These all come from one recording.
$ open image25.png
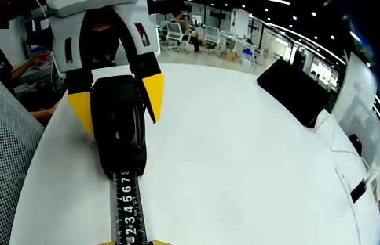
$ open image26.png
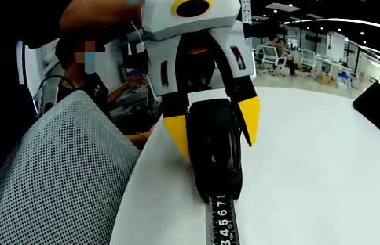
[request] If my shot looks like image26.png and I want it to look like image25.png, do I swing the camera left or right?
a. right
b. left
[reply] a. right
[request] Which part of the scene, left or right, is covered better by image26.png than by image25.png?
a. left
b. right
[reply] a. left
